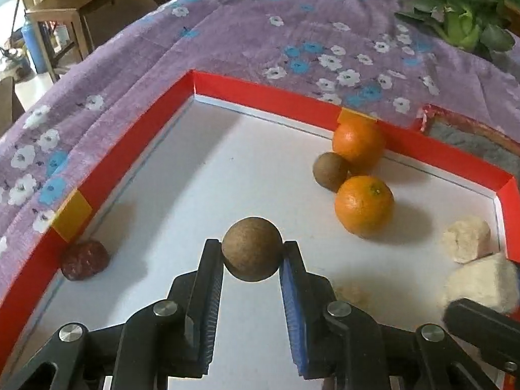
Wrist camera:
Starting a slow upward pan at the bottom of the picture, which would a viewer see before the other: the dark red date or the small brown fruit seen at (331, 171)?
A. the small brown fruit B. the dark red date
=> B
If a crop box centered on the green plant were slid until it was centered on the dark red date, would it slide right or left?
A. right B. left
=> B
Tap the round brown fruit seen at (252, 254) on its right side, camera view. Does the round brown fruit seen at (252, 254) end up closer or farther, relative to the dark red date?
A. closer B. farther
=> A
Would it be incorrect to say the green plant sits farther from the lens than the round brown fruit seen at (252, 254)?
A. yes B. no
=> B
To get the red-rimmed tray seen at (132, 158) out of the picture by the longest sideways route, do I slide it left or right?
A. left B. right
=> B
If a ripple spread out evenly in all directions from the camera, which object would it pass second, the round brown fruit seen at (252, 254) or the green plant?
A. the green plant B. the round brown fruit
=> A
